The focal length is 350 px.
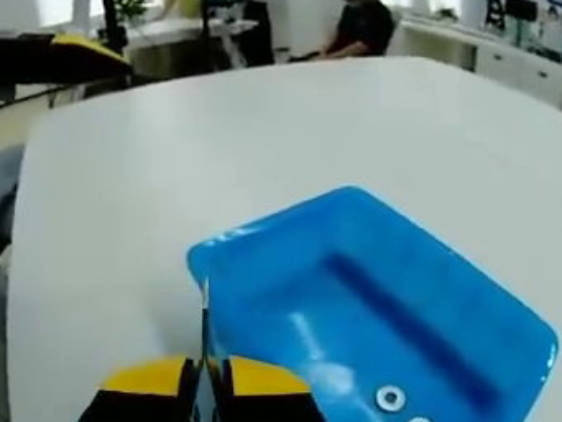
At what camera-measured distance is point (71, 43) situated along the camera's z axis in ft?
0.456

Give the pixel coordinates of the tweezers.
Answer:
(204,327)

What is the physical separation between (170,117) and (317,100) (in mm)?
242

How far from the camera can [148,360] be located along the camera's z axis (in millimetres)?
170

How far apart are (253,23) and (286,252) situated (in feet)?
7.357

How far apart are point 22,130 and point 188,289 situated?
125.02 inches

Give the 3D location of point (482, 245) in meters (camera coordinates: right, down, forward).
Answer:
(0.176, 0.031, 0.264)

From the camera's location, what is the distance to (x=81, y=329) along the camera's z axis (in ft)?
0.586

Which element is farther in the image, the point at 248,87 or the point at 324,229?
the point at 248,87

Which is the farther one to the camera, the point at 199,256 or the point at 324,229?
the point at 324,229

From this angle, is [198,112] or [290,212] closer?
[290,212]

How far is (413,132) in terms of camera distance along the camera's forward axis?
18.15 inches

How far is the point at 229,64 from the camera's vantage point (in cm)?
218.6

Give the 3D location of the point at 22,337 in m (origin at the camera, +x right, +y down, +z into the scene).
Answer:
(-0.156, 0.085, 0.163)

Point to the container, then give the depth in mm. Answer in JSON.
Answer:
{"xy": [281, 278], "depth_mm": 216}

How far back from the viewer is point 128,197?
0.990 feet

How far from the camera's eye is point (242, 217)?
0.932ft

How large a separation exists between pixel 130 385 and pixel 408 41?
363.7 centimetres

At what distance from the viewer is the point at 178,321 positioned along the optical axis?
0.195m
